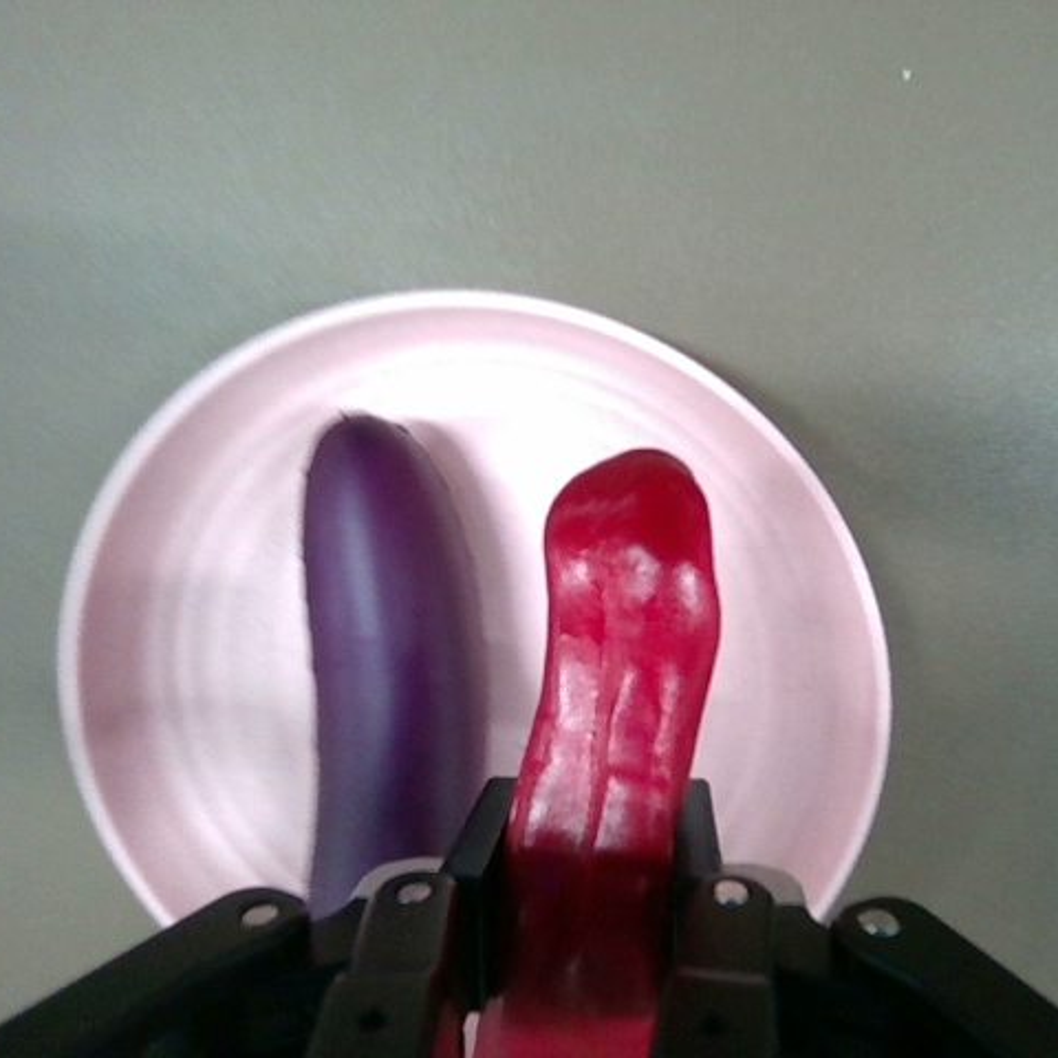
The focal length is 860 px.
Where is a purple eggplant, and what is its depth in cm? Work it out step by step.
Location: (386, 662)
Edge pixels: (311, 665), (472, 661)
Size in the image = sqrt((472 - 311)^2 + (665 - 661)^2) = 161 px
True size ≈ 3.5 cm
Distance from the camera = focal length * true size / size in the image = 860 * 3.5 / 161 = 18.7 cm
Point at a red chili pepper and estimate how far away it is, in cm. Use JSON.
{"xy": [620, 662], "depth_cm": 12.6}
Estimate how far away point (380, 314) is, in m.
0.192
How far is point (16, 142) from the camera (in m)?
0.210
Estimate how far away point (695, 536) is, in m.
0.130
